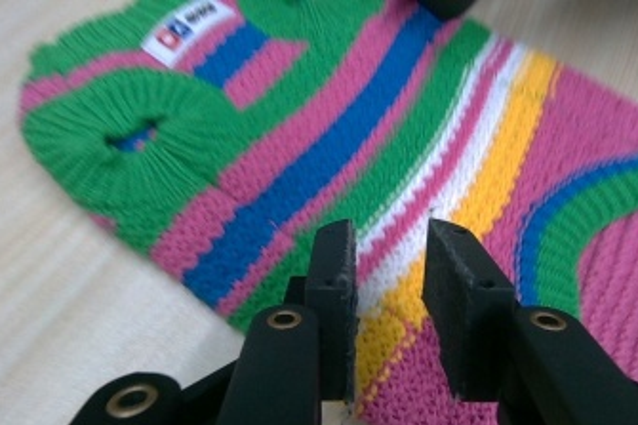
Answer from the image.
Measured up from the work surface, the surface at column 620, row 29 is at 0 cm.
